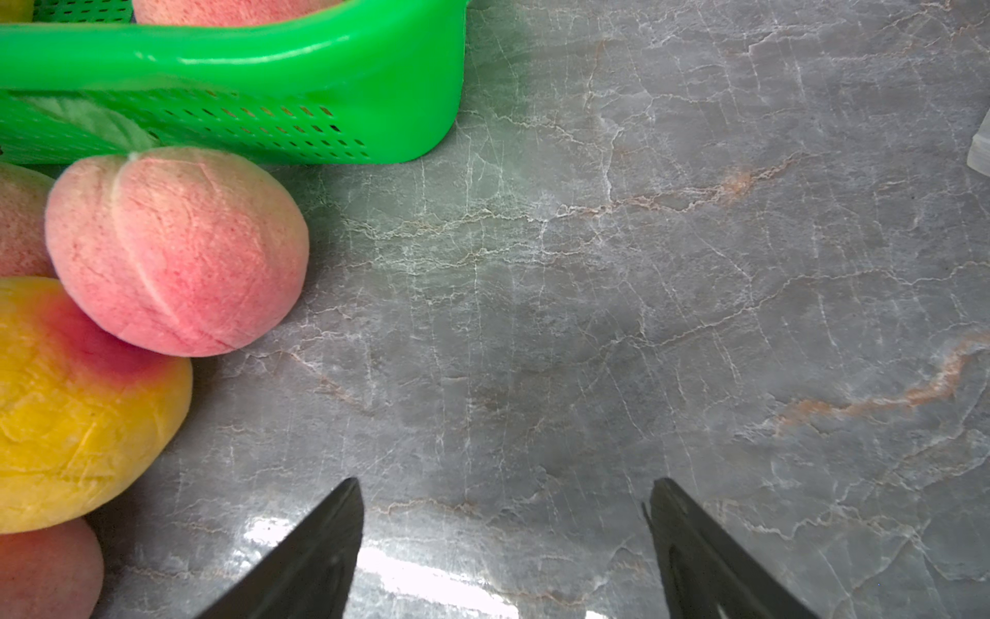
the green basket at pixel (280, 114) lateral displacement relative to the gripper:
left 8.5cm
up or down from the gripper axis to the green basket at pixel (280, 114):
up
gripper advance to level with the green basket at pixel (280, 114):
8.4cm
